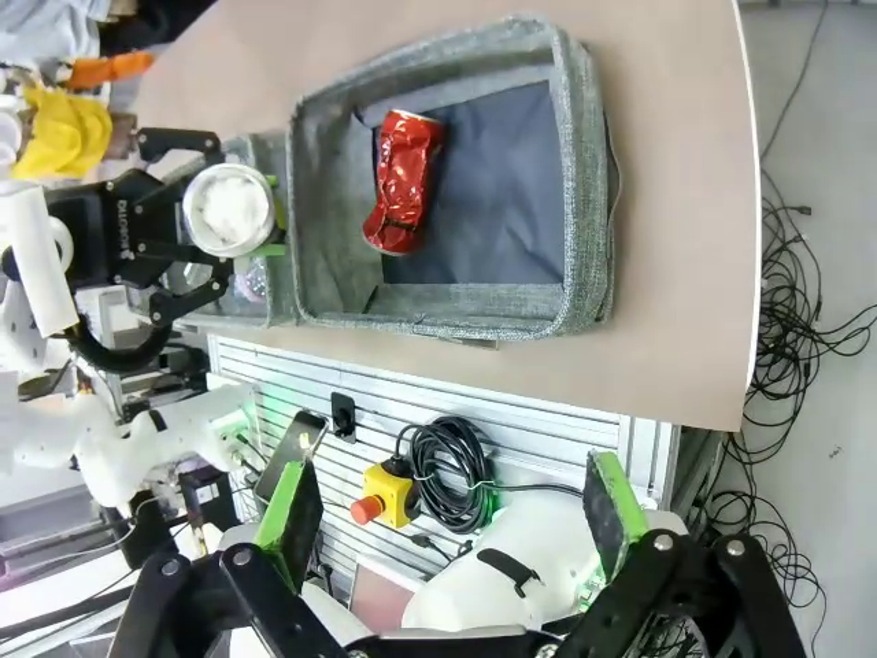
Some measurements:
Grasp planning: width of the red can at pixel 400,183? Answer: 4.9cm
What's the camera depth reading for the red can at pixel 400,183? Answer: 41.8cm
